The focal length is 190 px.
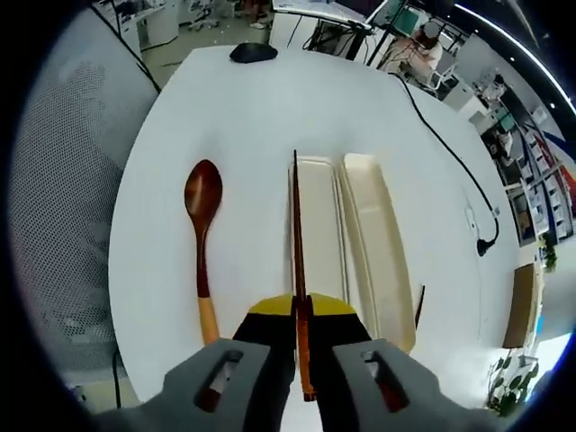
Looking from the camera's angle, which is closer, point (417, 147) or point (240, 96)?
point (240, 96)

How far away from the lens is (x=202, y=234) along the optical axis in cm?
15.7

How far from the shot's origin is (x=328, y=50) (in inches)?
70.36

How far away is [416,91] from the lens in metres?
0.449

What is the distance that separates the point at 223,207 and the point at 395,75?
24.64 inches

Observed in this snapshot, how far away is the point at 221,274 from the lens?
0.507 ft

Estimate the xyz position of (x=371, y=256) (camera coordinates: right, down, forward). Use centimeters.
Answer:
(7.9, 5.0, 19.0)

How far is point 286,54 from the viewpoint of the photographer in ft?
1.094

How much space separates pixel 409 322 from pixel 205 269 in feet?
0.716

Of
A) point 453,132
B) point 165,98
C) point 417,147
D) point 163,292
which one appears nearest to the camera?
point 163,292

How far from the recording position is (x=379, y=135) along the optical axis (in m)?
0.278

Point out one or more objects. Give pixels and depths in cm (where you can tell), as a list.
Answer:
- table (271, 99): 25.3 cm
- chopsticks (297, 243)
- cutlery case (355, 243): 19.4 cm
- spoon (202, 234): 15.7 cm

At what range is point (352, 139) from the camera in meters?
0.257

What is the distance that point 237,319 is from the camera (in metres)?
0.143

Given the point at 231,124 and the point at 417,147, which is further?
the point at 417,147

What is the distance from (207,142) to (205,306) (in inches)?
7.06

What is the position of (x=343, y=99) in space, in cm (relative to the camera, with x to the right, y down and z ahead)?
(8.1, -19.9, 29.6)

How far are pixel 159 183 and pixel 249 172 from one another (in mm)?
106
